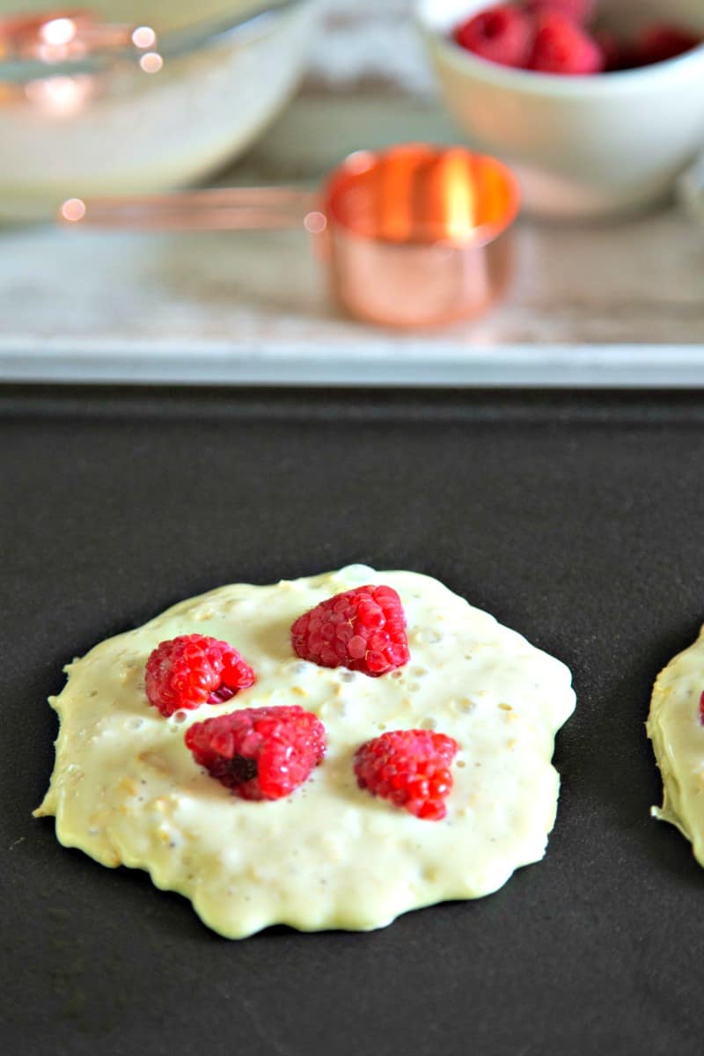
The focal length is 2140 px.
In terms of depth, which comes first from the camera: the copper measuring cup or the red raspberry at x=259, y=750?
The red raspberry
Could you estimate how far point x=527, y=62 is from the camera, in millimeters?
569mm
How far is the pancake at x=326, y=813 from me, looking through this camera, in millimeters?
423mm
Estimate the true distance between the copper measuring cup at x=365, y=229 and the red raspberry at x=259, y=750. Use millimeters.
215mm
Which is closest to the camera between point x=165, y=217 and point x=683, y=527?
Point x=683, y=527
